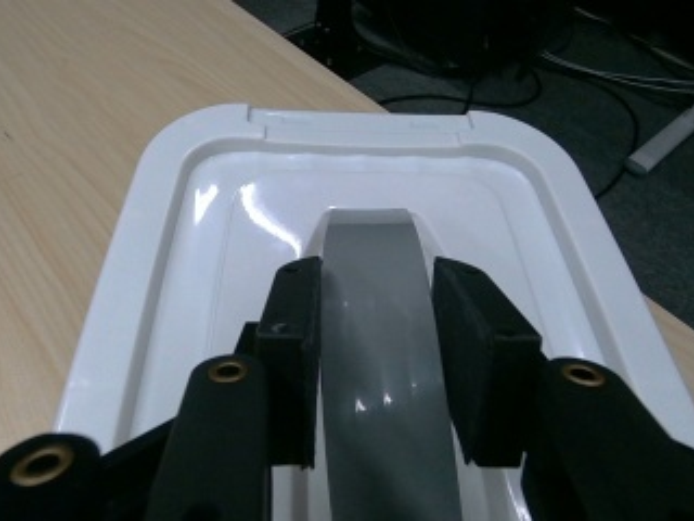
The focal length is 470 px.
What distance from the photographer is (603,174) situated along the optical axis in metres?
1.46

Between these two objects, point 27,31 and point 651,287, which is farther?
point 651,287

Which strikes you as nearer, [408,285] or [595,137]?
[408,285]

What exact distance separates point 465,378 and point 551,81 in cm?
192.4

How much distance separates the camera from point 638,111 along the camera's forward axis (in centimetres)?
166.8

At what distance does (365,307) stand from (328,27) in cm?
166.9

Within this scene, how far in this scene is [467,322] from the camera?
0.08 m

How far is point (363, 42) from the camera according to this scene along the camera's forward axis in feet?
5.38

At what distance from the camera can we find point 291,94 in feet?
1.36

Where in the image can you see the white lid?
(196, 218)

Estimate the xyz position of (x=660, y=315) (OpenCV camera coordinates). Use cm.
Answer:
(20.6, 3.6, 31.7)

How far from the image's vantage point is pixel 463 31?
5.069 ft

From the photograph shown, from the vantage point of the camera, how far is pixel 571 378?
0.225 feet

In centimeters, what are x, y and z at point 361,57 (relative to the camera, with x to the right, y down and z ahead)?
(4.8, -71.8, 166.8)

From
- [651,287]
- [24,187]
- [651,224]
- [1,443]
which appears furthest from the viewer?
[651,224]

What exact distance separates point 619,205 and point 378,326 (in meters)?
1.51

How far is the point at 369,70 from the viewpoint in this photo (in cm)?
166.1

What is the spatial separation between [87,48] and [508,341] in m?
0.48
